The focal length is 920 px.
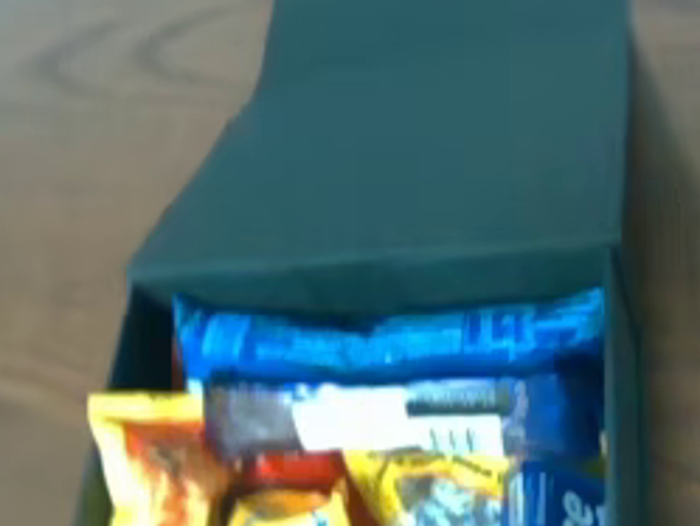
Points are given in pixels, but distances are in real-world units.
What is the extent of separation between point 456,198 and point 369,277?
46 millimetres

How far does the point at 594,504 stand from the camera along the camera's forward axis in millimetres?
314

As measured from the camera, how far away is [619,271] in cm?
32.7

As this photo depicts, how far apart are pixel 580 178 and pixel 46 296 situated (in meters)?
0.31

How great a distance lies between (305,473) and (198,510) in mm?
44

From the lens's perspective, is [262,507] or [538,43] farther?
[538,43]

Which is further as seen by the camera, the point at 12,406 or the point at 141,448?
the point at 12,406

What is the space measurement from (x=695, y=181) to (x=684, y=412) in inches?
4.06

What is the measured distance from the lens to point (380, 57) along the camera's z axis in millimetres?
506

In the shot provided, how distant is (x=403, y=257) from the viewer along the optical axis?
342 mm

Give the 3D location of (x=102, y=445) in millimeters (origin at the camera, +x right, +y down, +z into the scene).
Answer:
(-97, 71, 346)

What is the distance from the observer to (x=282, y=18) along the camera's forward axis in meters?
0.55

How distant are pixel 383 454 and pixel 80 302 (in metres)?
0.24

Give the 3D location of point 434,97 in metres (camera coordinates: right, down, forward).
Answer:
(0.039, -0.080, 0.451)

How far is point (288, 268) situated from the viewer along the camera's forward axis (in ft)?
1.18

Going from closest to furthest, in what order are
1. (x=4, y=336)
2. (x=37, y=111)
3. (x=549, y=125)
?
(x=549, y=125), (x=4, y=336), (x=37, y=111)

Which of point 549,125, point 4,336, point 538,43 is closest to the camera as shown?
point 549,125

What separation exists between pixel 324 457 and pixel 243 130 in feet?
0.66

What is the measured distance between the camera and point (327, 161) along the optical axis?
1.380ft

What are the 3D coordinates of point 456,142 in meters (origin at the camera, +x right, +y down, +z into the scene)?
(0.044, -0.052, 0.402)

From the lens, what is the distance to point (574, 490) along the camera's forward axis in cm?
31.5

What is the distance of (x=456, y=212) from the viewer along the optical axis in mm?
352
